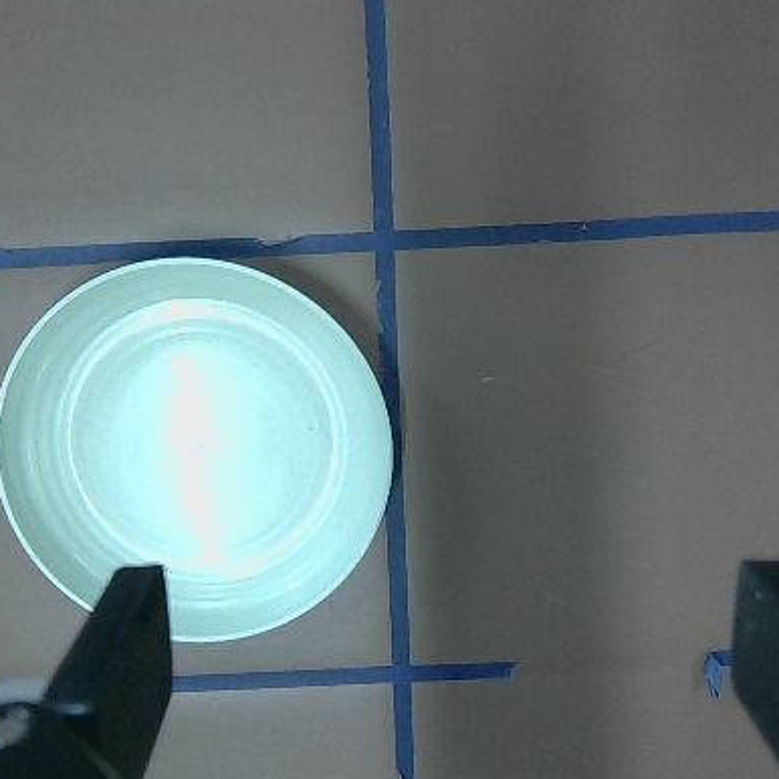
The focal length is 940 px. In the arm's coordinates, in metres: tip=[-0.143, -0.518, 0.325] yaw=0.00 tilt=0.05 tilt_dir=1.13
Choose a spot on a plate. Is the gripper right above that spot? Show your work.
Plate: at (192, 424)
Where the gripper would land: (406, 330)
Error right in the picture ≈ -0.110 m
Error up in the picture ≈ -0.046 m
Picture right, in the arm's axes = (cos(yaw), sin(yaw)) = (cos(0.00), sin(0.00)) = (1.000, 0.000)
Picture up, in the arm's axes = (-sin(yaw), cos(yaw)) = (0.000, 1.000)
Move = error right × picture right + error up × picture up = -0.110 × (1.000, 0.000) + (-0.046) × (0.000, 1.000) = (-0.110, -0.046) m
New position = tip + move = (-0.143, -0.518) + (-0.110, -0.046) = (-0.253, -0.564) m
Length of the move = √((-0.110)² + (-0.046)²) = 0.119 m
Lined up (within 0.02 m)? 0.119 ≥ 0.02, so no
